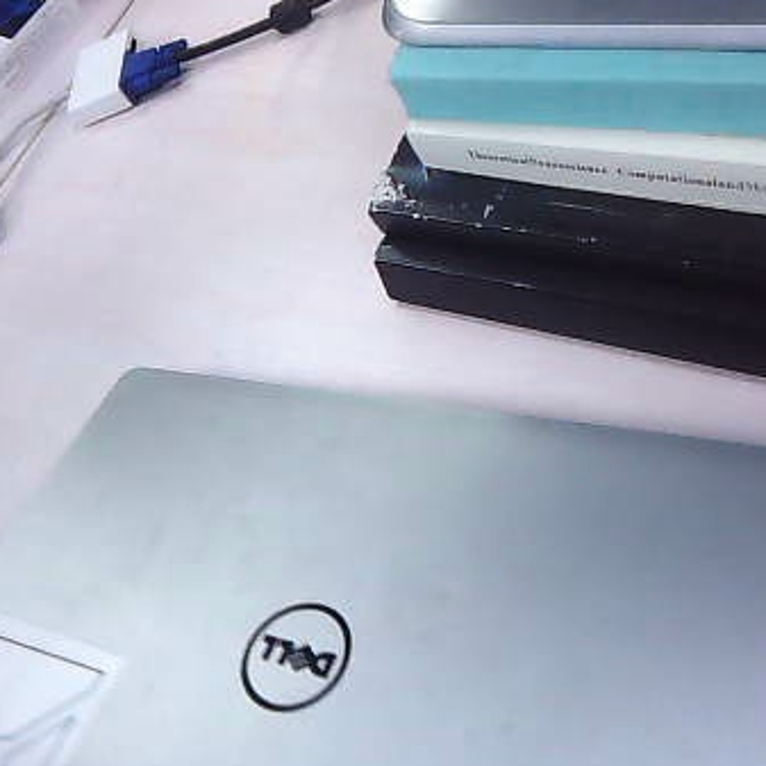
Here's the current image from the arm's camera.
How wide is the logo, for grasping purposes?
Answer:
4.2 centimetres
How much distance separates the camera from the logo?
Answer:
37.1 centimetres
